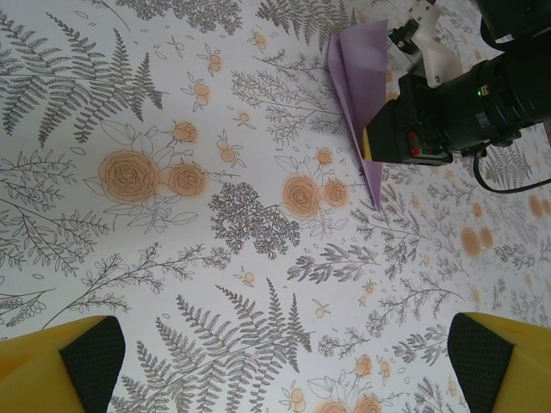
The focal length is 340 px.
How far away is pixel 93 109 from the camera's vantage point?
0.237m

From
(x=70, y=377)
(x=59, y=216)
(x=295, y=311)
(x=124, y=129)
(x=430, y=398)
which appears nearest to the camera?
(x=70, y=377)

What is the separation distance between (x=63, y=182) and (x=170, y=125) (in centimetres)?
8.7

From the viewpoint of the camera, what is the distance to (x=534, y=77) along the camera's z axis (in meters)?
0.215

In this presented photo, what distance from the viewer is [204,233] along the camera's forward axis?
10.09 inches

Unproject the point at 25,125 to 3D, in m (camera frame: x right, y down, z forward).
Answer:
(-0.163, -0.053, 0.214)

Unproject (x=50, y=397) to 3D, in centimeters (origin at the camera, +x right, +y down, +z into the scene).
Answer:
(-4.6, 3.8, 6.7)

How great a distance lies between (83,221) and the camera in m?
0.217

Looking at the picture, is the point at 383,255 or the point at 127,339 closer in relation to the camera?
the point at 127,339

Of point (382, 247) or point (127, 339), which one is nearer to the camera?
point (127, 339)

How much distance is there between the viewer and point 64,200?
21.4 cm

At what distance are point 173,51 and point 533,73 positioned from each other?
266 millimetres

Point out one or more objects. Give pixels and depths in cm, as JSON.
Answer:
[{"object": "plane", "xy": [360, 82], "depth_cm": 37.8}]

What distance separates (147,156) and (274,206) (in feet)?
0.362

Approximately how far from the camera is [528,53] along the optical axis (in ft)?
0.711

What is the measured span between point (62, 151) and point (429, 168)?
0.391 metres

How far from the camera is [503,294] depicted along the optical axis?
1.439 ft

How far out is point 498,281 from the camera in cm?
44.0
